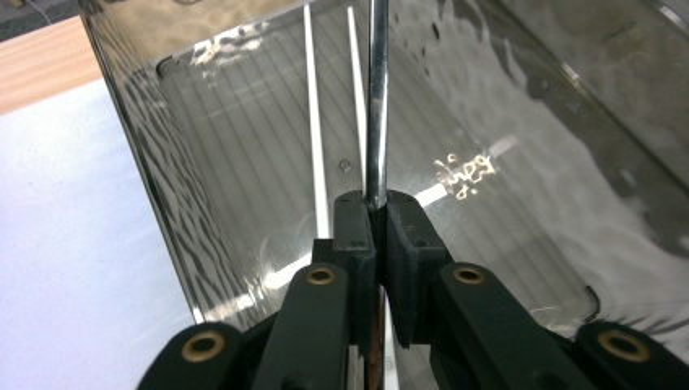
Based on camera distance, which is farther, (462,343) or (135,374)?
(135,374)

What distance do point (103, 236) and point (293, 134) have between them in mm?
117

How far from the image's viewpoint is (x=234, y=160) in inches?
7.94

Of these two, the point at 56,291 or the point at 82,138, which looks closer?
the point at 56,291

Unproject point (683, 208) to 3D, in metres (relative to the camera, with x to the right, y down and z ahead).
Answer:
(0.111, 0.005, 0.114)

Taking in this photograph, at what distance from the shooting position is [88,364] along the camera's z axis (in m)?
0.163

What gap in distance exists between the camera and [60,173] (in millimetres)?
202

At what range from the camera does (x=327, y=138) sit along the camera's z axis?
0.673 ft

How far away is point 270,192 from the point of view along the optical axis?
0.636ft

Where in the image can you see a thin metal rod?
[376,98]

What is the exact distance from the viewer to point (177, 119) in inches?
8.40

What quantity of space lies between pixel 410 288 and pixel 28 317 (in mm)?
199

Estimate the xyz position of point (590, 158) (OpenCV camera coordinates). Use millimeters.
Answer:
(97, -14, 137)

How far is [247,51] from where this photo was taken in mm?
232

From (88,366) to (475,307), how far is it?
18.5 cm

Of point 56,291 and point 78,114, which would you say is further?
point 78,114

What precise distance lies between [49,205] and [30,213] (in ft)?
0.034

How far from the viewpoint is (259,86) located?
0.724ft
